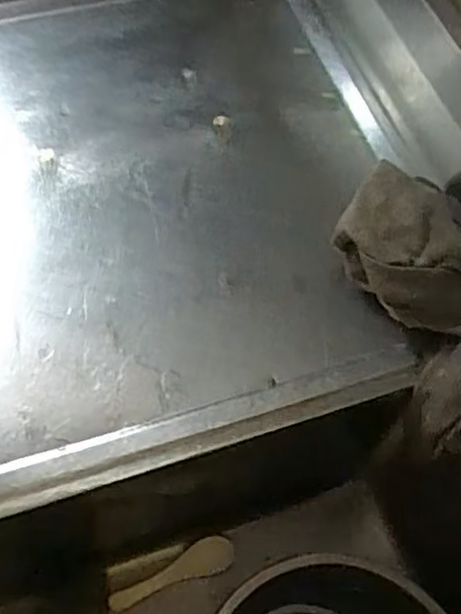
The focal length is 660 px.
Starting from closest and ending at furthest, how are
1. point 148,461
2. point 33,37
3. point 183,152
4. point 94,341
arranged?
point 148,461, point 94,341, point 183,152, point 33,37

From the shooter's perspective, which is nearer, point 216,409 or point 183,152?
point 216,409

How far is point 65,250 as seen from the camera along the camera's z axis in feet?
1.976

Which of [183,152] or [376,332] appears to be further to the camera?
[183,152]

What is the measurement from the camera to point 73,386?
0.535m

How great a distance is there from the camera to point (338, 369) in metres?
0.542

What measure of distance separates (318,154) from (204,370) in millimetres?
299

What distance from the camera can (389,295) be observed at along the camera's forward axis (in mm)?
545

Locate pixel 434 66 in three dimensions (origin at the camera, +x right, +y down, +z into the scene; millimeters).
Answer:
(314, -369, 1020)

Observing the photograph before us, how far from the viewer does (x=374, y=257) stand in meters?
0.538

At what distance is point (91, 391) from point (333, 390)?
197 millimetres

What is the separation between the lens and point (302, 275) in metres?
0.584

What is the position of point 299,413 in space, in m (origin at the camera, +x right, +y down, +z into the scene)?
(0.056, 0.086, 0.522)

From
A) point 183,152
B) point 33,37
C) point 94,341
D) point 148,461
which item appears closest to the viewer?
point 148,461

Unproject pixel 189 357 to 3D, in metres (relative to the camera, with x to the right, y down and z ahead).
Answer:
(-0.034, 0.043, 0.547)

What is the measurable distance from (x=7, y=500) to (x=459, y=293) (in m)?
0.383

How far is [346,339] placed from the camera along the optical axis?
55.7 cm

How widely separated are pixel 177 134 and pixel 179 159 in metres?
0.035

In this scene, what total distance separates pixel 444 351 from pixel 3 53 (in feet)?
1.857

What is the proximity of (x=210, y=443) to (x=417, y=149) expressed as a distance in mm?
410

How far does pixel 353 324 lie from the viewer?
56.1cm

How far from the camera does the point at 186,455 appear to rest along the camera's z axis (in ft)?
1.644

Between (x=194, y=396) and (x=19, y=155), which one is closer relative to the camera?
(x=194, y=396)
